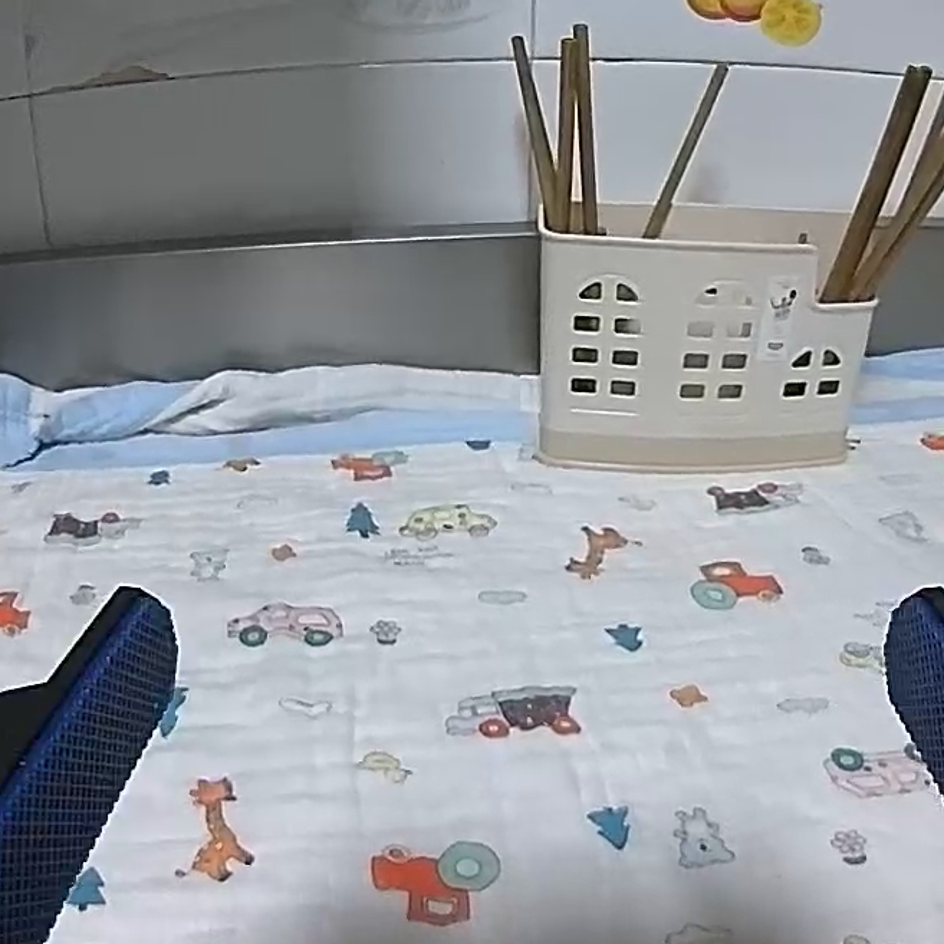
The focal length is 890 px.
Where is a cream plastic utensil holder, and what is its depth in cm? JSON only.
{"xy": [691, 352], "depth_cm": 48.6}
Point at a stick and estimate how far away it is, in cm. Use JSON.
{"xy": [891, 144], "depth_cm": 42.2}
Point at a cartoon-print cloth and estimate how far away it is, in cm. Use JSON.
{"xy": [532, 871], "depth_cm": 27.3}
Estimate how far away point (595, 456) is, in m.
0.519
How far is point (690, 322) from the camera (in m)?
0.478
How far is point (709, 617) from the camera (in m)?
0.400
